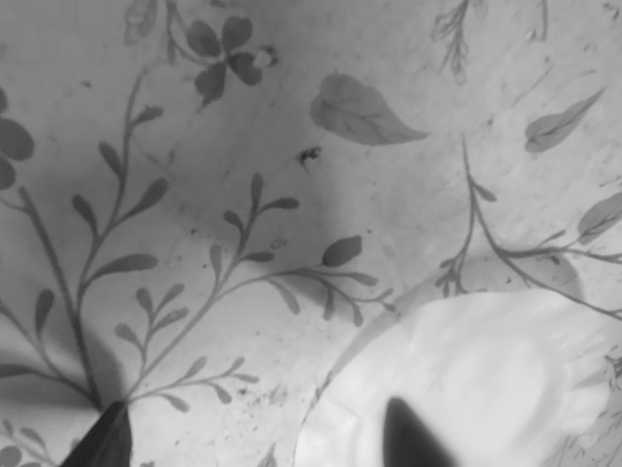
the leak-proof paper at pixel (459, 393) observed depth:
5.6 inches
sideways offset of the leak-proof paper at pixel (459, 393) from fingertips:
right 2.9 inches
